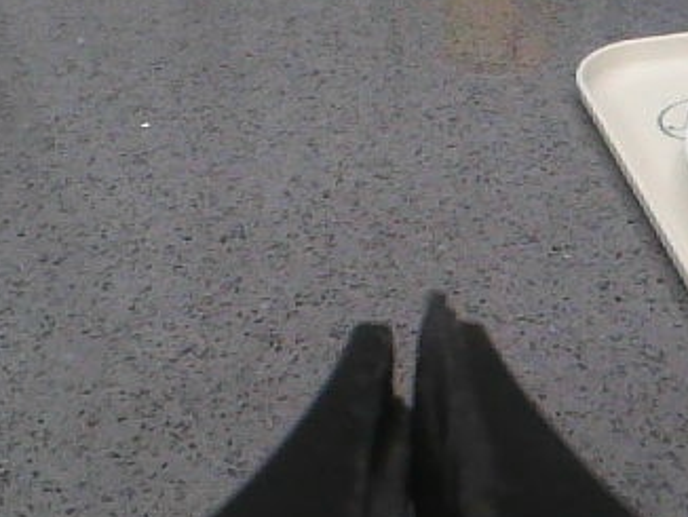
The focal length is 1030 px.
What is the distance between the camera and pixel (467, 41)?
19.6 in
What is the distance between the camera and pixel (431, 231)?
14.8 in
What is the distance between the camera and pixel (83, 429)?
12.5 in
